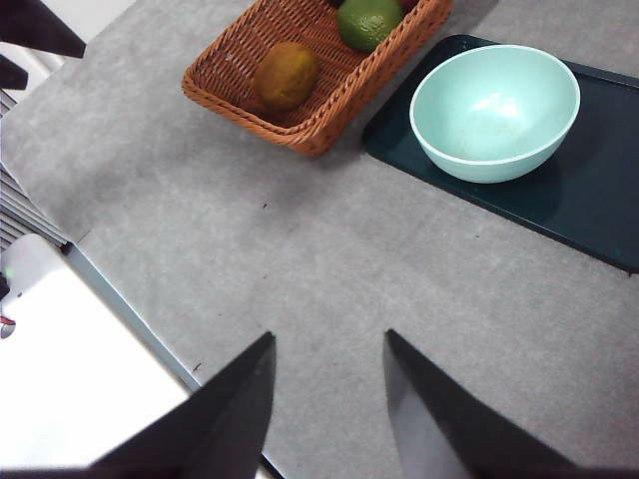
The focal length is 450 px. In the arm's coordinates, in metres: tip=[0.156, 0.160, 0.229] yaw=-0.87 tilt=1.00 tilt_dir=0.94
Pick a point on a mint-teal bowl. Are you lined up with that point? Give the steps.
Mint-teal bowl: pixel (495, 109)
Where the gripper would land, going straight down: (436, 458)
Error right in the picture ≈ 0.087 m
Error up in the picture ≈ 0.266 m
Picture right, in the arm's axes = (cos(yaw), sin(yaw)) = (cos(-0.87), sin(-0.87)) = (0.645, -0.764)
Picture up, in the arm's axes = (-sin(yaw), cos(yaw)) = (0.764, 0.645)
Move = error right * picture right + error up * picture up = 0.087 * (0.645, -0.764) + 0.266 * (0.764, 0.645) = (0.259, 0.105) m
Goal = tip + move = (0.156, 0.160) + (0.259, 0.105) = (0.415, 0.265) m
Length of the move = sqrt(0.259^2 + 0.105^2) = 0.279 m
Lined up (within 0.02 m)? 0.279 >= 0.02, so no
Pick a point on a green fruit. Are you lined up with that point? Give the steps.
Green fruit: pixel (364, 20)
Where the gripper would land, going straight down: (436, 458)
Error right in the picture ≈ -0.012 m
Error up in the picture ≈ 0.371 m
Picture right, in the arm's axes = (cos(yaw), sin(yaw)) = (cos(-0.87), sin(-0.87)) = (0.645, -0.764)
Picture up, in the arm's axes = (-sin(yaw), cos(yaw)) = (0.764, 0.645)
Move = error right * picture right + error up * picture up = -0.012 * (0.645, -0.764) + 0.371 * (0.764, 0.645) = (0.276, 0.248) m
Goal = tip + move = (0.156, 0.160) + (0.276, 0.248) = (0.432, 0.408) m
Length of the move = sqrt(0.276^2 + 0.248^2) = 0.371 m
Lined up (within 0.02 m)? 0.371 >= 0.02, so no
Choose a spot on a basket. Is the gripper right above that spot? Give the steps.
Basket: pixel (216, 82)
Where the gripper would land, going straight down: (436, 458)
Error right in the picture ≈ -0.183 m
Error up in the picture ≈ 0.369 m
Picture right, in the arm's axes = (cos(yaw), sin(yaw)) = (cos(-0.87), sin(-0.87)) = (0.645, -0.764)
Picture up, in the arm's axes = (-sin(yaw), cos(yaw)) = (0.764, 0.645)
Move = error right * picture right + error up * picture up = -0.183 * (0.645, -0.764) + 0.369 * (0.764, 0.645) = (0.164, 0.378) m
Goal = tip + move = (0.156, 0.160) + (0.164, 0.378) = (0.320, 0.538) m
Length of the move = sqrt(0.164^2 + 0.378^2) = 0.412 m
Lined up (within 0.02 m)? 0.412 >= 0.02, so no
